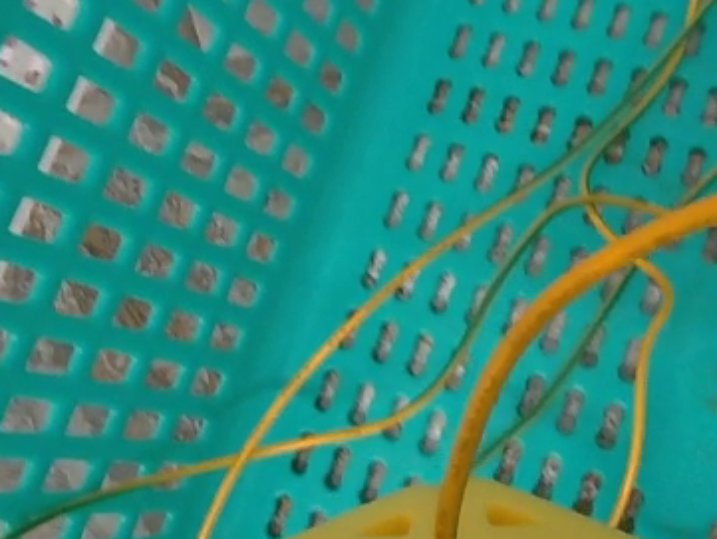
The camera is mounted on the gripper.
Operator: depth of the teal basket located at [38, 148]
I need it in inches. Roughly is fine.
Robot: approx. 5 inches
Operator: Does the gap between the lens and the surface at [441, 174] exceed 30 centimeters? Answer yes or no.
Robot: no
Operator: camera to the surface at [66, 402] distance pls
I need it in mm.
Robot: approx. 145 millimeters
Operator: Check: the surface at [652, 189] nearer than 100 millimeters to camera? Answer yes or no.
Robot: no
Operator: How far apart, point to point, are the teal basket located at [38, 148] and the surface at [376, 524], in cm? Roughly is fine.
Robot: approx. 8 centimeters
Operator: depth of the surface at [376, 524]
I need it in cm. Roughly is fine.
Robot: approx. 8 centimeters
